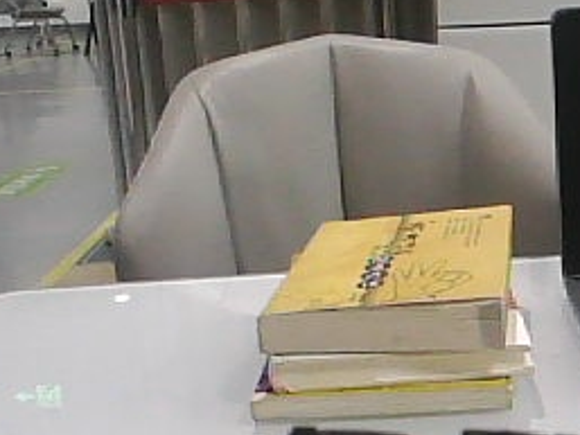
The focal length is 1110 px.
I'd like the distance from the camera to the surface at column 113, row 395. [inches] Digits only. 28.3
Depth estimate for the surface at column 463, row 379, please. [inches] Digits only. 25.0
please estimate depth for the surface at column 156, row 152
[inches] Digits only. 44.3
